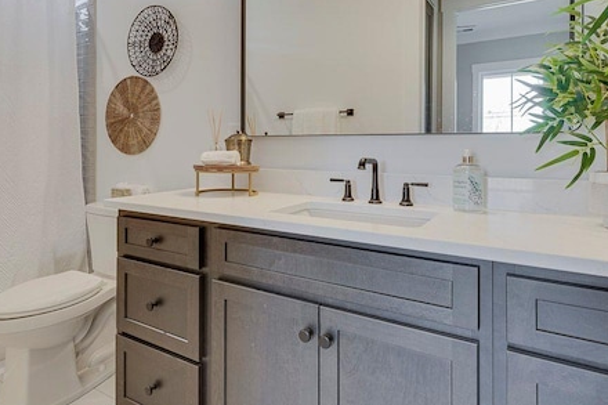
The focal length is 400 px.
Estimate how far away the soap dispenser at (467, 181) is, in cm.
122.9
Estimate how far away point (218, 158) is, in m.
1.533
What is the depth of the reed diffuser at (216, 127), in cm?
188.2
